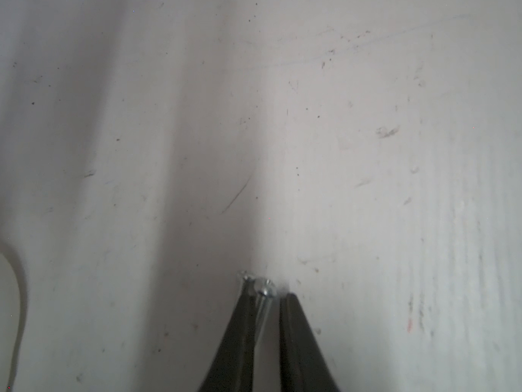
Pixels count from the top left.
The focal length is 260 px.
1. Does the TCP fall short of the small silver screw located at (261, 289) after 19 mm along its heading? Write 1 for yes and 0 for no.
0
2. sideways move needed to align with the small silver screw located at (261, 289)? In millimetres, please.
3 left
